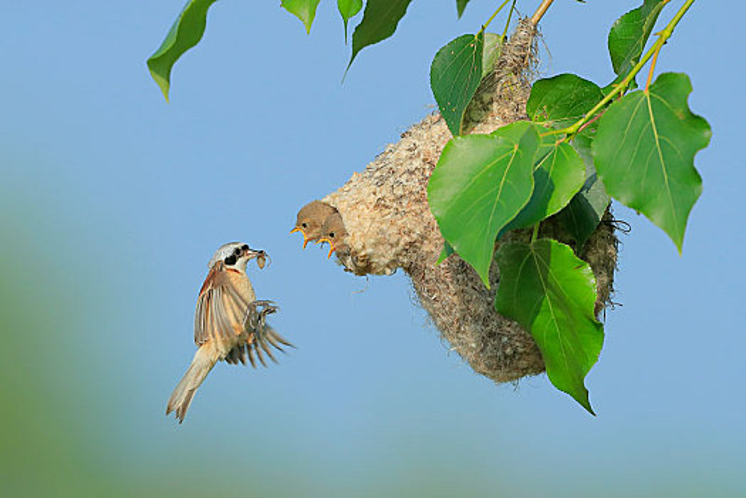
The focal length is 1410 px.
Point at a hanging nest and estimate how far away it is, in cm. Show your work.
Pixel: (419, 239)
Opposite edges: (436, 114), (476, 370)
Apparent span = √((476 - 436)² + (370 - 114)²) = 259 px
Real span ≈ 15.9 cm
Depth = focal length · real span / apparent span = 1410 · 15.9 / 259 = 86.6 cm
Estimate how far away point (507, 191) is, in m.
0.656
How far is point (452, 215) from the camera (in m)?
0.668
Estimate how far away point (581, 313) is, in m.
0.720
